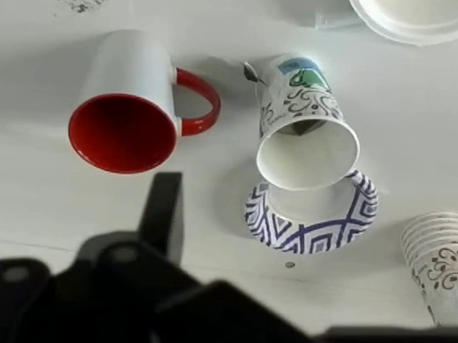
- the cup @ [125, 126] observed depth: 55 centimetres.
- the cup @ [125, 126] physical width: 9 centimetres.
